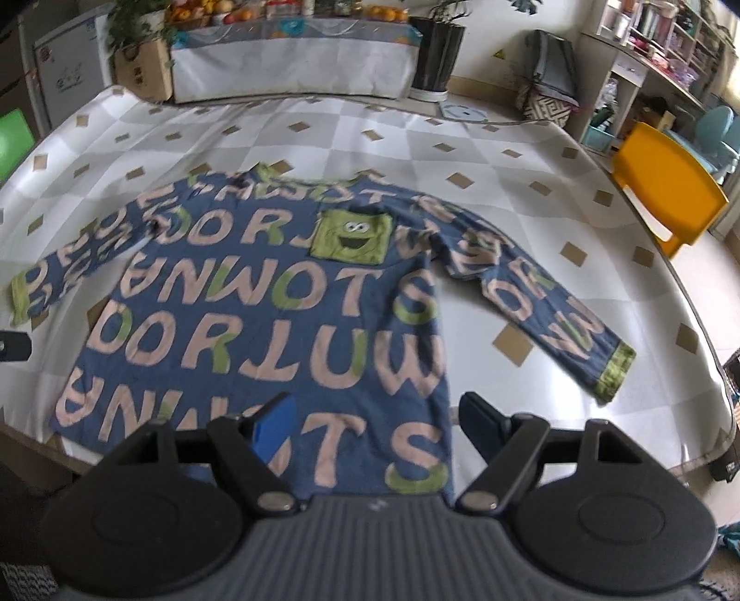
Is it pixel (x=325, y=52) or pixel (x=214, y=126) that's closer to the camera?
pixel (x=214, y=126)
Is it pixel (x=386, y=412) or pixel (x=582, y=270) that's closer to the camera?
pixel (x=386, y=412)
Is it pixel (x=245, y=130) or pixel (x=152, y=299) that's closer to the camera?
pixel (x=152, y=299)
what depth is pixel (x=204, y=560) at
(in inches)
1.5
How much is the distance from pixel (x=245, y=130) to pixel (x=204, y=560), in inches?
33.7
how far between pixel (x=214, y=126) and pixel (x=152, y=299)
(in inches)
24.2
